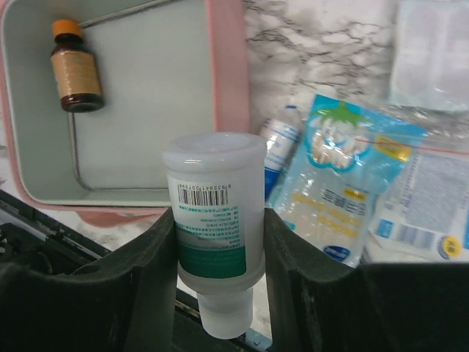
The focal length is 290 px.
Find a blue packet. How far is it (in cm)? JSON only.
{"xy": [354, 149], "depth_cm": 24.5}
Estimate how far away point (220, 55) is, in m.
0.23
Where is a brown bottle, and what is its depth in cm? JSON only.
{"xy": [75, 72], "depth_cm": 31.9}
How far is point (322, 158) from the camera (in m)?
0.26
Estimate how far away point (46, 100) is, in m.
0.35
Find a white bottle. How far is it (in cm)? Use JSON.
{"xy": [215, 168], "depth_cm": 10.4}
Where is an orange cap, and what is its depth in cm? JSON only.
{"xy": [62, 26], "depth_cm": 32.3}
